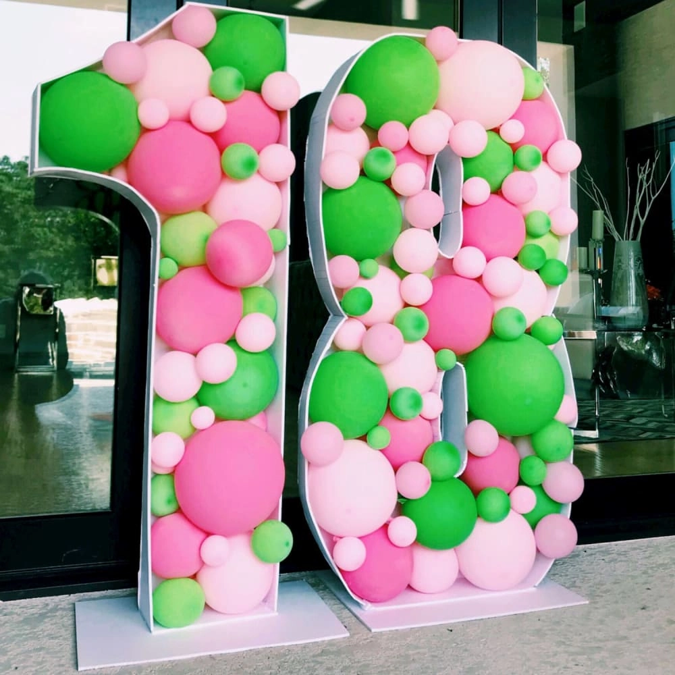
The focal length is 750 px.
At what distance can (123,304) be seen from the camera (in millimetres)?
1819

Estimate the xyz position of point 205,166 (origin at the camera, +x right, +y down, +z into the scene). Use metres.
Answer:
(-0.27, -0.34, 1.52)

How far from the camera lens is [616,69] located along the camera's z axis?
8.45 feet

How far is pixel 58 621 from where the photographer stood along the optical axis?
1610mm

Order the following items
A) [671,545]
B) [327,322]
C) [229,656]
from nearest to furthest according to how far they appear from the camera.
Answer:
[229,656]
[327,322]
[671,545]

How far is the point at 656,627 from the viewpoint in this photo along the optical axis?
1.58 m

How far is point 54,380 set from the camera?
1.82m

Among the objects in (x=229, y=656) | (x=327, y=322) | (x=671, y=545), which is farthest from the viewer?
(x=671, y=545)

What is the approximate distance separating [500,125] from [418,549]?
1.02m

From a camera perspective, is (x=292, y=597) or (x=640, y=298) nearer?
(x=292, y=597)

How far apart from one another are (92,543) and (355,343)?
31.7 inches

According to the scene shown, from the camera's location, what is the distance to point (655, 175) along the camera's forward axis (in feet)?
8.38

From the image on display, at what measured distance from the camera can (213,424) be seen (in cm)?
158

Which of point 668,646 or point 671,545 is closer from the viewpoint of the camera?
point 668,646

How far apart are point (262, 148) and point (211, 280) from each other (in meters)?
0.31

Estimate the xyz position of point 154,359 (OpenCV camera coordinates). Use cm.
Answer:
(-38, 5, 155)

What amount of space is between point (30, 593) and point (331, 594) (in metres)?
0.70

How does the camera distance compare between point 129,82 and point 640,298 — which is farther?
point 640,298

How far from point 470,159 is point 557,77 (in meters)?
0.82

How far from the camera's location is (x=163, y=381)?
1.52 meters

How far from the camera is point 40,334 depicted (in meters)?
1.80

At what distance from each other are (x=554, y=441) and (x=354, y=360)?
0.54m

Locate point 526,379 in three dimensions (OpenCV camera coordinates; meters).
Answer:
(0.43, 0.10, 1.71)
